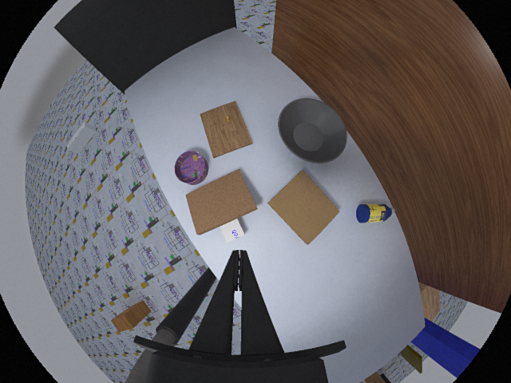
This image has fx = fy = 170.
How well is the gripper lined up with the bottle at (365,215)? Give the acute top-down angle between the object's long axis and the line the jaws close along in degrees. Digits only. 2
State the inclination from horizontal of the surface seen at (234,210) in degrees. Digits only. 18
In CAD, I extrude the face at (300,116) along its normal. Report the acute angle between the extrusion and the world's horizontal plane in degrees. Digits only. 43
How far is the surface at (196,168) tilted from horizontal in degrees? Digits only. 0
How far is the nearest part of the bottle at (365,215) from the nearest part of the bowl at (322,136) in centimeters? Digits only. 14.8
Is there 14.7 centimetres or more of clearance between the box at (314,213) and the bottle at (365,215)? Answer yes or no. No.
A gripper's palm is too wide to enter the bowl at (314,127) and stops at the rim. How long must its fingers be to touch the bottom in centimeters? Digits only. 5.5
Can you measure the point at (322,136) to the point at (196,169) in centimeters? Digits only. 36.7
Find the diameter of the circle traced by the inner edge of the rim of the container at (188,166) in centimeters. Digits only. 8.4
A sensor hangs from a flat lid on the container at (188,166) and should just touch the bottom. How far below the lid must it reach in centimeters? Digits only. 3.5
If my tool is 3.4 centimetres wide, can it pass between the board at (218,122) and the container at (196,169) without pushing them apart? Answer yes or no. No.
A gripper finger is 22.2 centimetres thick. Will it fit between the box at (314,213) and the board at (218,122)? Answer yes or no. No.
